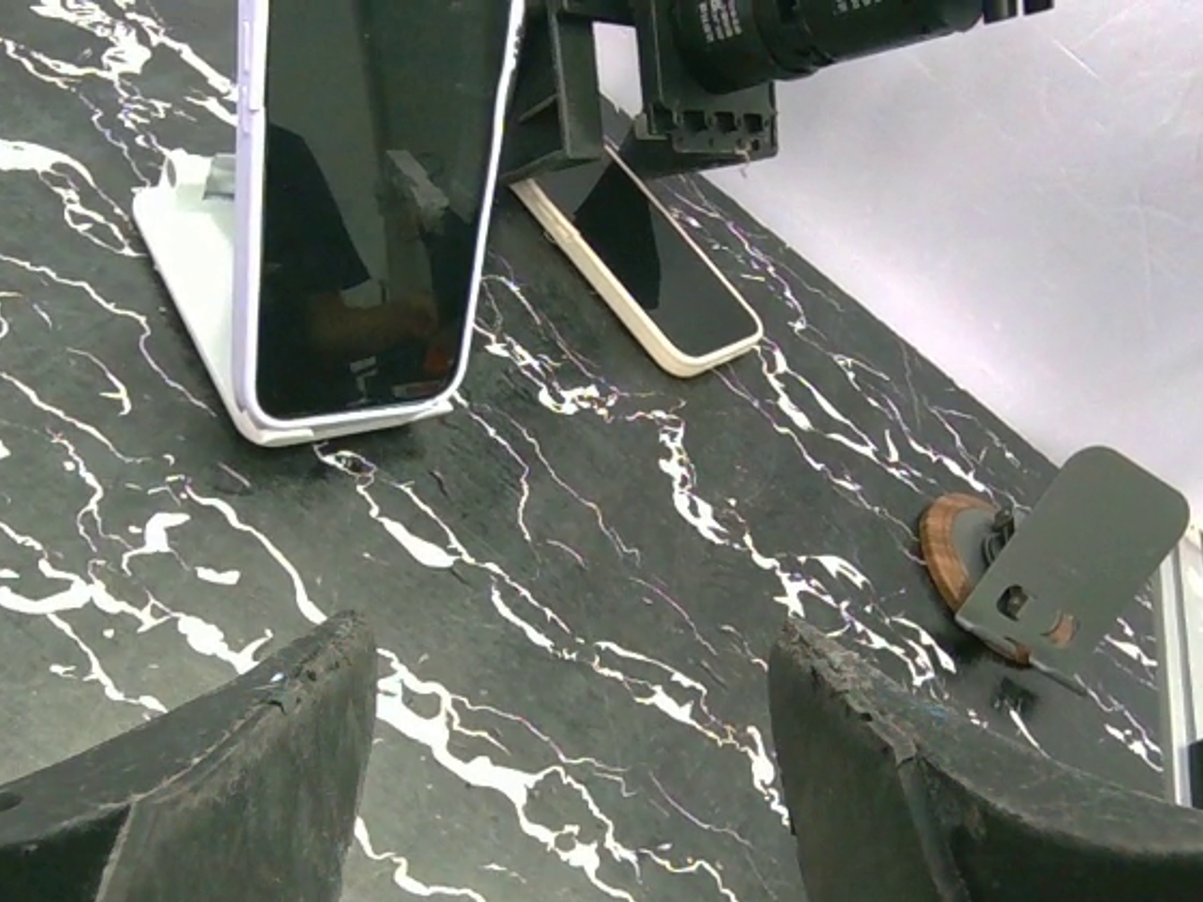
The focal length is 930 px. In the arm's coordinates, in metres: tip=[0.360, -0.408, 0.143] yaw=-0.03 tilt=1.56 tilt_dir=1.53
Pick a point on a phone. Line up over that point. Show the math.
Phone: pixel (624, 241)
Where the gripper would land: (335, 871)
Error right in the image ≈ 0.079 m
Error up in the image ≈ 0.299 m
Image right, in the arm's axes = (cos(yaw), sin(yaw)) = (cos(-0.03), sin(-0.03)) = (1.000, -0.030)
Image up, in the arm's axes = (-sin(yaw), cos(yaw)) = (0.030, 1.000)
Move = error right × image right + error up × image up = 0.079 × (1.000, -0.030) + 0.299 × (0.030, 1.000) = (0.088, 0.297) m
Target = tip + move = (0.360, -0.408) + (0.088, 0.297) = (0.448, -0.111) m
Distance to move = √(0.088² + 0.297²) = 0.310 m
Lined up before the move (within 0.02 m)? 0.310 ≥ 0.02, so no
